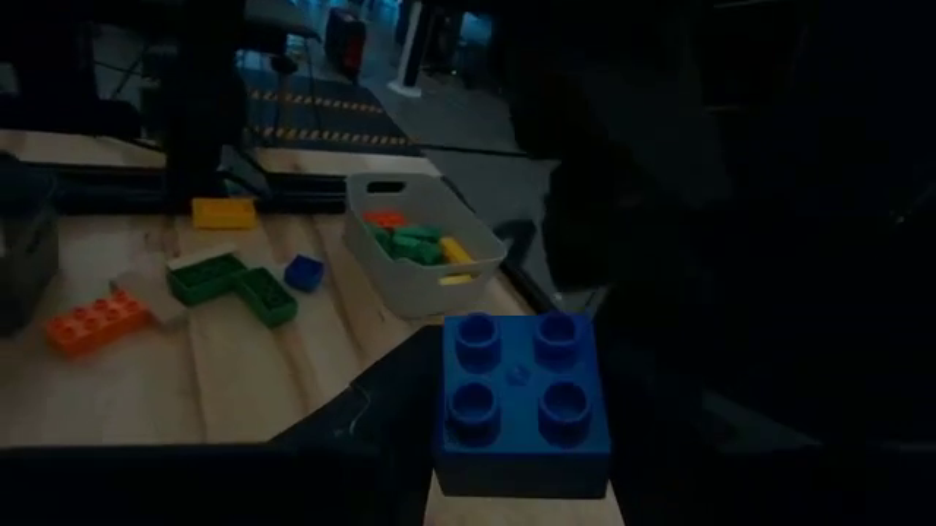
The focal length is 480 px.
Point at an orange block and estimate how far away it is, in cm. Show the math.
Position in the image: (114, 316)
Edges: (89, 305), (106, 342)
Size in the image = sqrt((106 - 89)^2 + (342 - 305)^2) = 41 px
Physical size ≈ 3.5 cm
Distance = focal length * physical size / size in the image = 480 * 3.5 / 41 = 41.0 cm
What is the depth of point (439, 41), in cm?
387.0
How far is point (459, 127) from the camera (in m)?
3.288
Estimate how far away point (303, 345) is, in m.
0.461
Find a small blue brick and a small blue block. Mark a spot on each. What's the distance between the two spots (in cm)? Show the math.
Small blue brick: pixel (521, 440), depth ≈ 8.2 cm
Small blue block: pixel (303, 271), depth ≈ 51.0 cm
Difference in the image plane ≈ 19.1 cm
Depth difference = 51.0 - 8.2 = 42.8 cm
Straight-line distance = sqrt(difference in the image plane^2 + depth difference^2) = sqrt(19.1^2 + 42.8^2) = 46.9 cm
